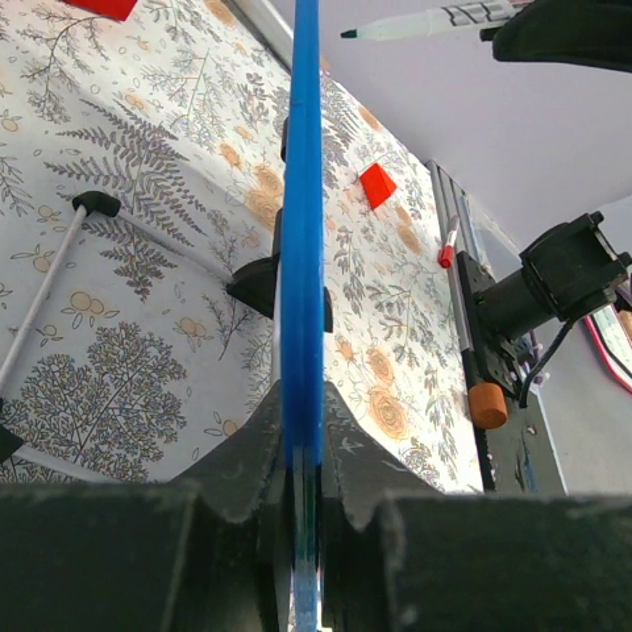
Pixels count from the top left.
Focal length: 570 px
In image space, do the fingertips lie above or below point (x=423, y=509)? above
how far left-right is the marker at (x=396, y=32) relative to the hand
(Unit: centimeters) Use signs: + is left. -3.7
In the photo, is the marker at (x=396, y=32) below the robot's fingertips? no
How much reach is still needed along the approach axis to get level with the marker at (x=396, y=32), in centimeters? 15.7
